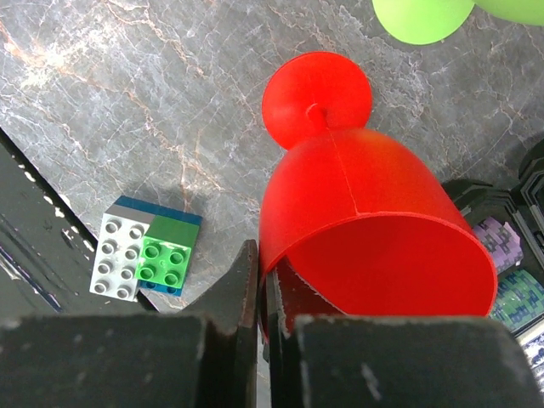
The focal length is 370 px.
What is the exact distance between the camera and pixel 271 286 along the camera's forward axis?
9.7 cm

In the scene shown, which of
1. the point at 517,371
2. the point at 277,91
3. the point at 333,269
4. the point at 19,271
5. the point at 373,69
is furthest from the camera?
the point at 19,271

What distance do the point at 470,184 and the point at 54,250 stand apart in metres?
0.326

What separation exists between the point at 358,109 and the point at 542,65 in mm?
149

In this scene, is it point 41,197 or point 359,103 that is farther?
point 41,197

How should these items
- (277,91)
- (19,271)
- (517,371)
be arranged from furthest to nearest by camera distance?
(19,271) → (277,91) → (517,371)

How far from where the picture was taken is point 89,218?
0.925 ft

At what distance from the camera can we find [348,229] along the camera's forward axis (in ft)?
0.545

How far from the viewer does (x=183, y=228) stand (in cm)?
25.8

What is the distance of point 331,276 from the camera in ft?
0.552

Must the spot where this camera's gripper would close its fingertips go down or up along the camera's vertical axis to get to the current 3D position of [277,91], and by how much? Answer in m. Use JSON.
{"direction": "up", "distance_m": 0.091}

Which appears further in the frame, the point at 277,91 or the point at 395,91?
the point at 395,91

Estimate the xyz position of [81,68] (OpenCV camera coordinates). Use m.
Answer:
(-0.130, -0.093, 0.248)

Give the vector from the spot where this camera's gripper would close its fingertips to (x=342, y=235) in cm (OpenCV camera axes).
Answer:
(3.5, -0.3, 1.7)

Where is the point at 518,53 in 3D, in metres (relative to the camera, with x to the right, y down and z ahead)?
(0.179, -0.109, 0.267)

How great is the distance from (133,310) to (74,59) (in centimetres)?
20.0

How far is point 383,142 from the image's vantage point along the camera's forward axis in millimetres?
141

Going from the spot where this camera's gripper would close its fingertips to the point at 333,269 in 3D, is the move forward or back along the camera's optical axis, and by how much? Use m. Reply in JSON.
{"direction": "forward", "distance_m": 0.019}

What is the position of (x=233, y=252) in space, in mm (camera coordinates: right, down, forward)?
(-32, 39, 300)

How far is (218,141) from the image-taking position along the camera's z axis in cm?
27.1

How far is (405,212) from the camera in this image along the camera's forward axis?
10.0 centimetres

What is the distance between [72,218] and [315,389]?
0.298m

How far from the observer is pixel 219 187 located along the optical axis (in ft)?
0.925

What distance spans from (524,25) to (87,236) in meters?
0.359

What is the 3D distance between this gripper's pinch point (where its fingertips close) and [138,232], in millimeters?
128

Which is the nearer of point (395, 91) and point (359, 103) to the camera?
point (359, 103)
